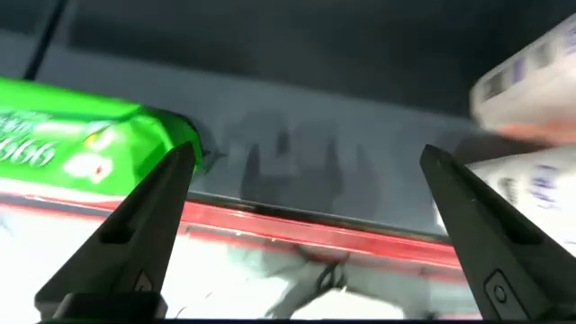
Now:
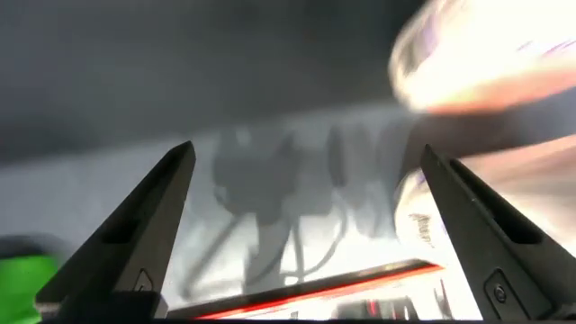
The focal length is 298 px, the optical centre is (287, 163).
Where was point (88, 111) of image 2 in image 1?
[248, 44]
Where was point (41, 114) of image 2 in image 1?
[215, 36]
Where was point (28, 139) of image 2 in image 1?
[201, 49]
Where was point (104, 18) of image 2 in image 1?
out of view
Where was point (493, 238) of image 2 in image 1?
on the gripper
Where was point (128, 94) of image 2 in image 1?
[280, 42]
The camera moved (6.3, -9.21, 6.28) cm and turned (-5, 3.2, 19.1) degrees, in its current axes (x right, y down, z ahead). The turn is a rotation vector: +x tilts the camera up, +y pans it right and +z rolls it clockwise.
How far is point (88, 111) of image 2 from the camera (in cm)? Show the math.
In image 1: (248, 44)
Lens distortion: small
Corrected for the turn = (248, 44) rotated by (5, -3.2, -19.1) degrees = (186, 35)
Disparity in x = 186 - 88 = 98 px
Pixels from centre = 186 - 287 = -101 px
Depth = (focal length * move right - pixels from centre * move ahead) / disparity = (298 * 6.3 - (-101) * 6.28) / 98 = (1877.4 - (-634.28)) / 98 = 2511.68 / 98 = 25.6 cm
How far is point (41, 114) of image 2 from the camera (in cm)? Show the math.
In image 1: (215, 36)
Lens distortion: small
Corrected for the turn = (215, 36) rotated by (5, -3.2, -19.1) degrees = (150, 37)
Disparity in x = 150 - 41 = 109 px
Pixels from centre = 150 - 287 = -137 px
Depth = (focal length * move right - pixels from centre * move ahead) / disparity = (298 * 6.3 - (-137) * 6.28) / 109 = (1877.4 - (-860.36)) / 109 = 2737.76 / 109 = 25.1 cm
